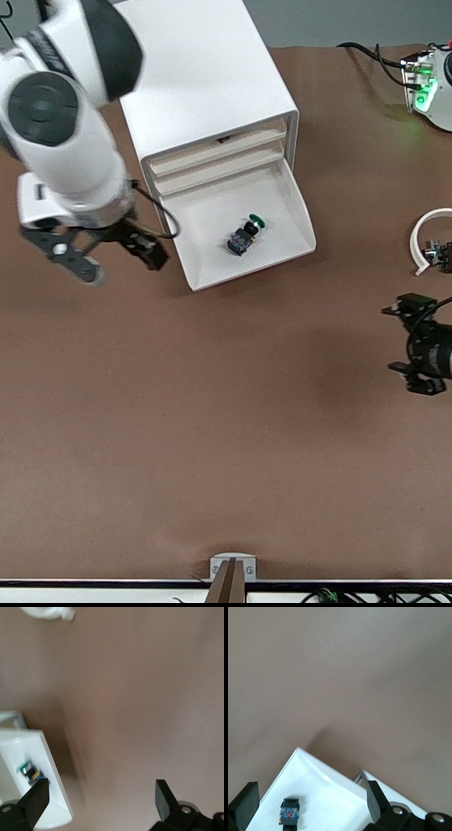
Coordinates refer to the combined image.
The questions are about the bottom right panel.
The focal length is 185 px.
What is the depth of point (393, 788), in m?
0.47
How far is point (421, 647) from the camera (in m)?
0.41
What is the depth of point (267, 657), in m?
0.40
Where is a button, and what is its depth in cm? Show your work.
Location: (290, 812)
Edges: (279, 814), (299, 815)
Size in the image = sqrt((299 - 279)**2 + (815 - 814)**2) = 20 px
True size ~ 3.8 cm
Depth = focal length * true size / size in the image = 185 * 3.8 / 20 = 35.1 cm
